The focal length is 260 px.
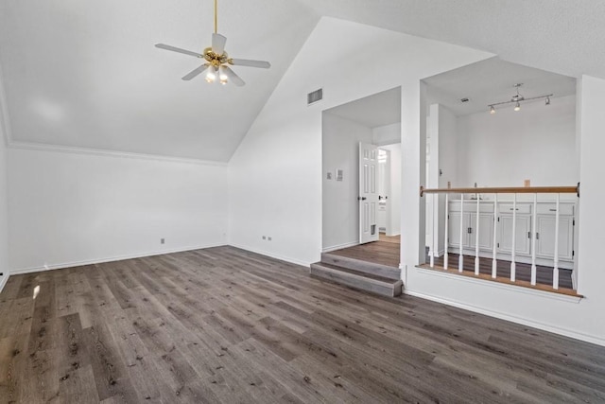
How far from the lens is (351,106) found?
4.34m

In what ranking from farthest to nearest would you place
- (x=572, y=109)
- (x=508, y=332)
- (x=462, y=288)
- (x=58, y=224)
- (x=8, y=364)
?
(x=58, y=224) > (x=572, y=109) > (x=462, y=288) > (x=508, y=332) > (x=8, y=364)

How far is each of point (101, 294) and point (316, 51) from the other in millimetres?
5031

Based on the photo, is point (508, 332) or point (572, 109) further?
point (572, 109)

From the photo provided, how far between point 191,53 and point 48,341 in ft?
10.1

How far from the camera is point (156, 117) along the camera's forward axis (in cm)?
498

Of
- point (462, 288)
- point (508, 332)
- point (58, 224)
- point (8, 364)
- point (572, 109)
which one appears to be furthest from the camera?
point (58, 224)

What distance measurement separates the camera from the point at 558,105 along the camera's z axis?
400cm

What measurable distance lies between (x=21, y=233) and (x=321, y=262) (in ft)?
17.0

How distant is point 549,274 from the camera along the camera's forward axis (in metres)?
3.34

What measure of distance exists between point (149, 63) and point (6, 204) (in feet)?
10.8

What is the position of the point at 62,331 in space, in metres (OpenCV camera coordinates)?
(-2.35, 1.27, 2.53)

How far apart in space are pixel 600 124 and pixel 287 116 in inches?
170

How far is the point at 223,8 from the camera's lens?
11.8 ft

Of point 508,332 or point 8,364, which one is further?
point 508,332

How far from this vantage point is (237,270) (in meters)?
4.64

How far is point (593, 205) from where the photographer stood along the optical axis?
7.57 ft

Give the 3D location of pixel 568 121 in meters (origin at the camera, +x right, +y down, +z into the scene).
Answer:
(4.07, -1.23, 3.94)

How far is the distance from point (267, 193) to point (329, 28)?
10.9 ft

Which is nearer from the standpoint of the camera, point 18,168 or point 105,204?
point 18,168

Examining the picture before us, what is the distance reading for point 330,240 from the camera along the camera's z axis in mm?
4773

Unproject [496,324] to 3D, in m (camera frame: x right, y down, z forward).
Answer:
(1.96, 1.23, 2.61)

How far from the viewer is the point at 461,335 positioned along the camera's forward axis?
2410 mm
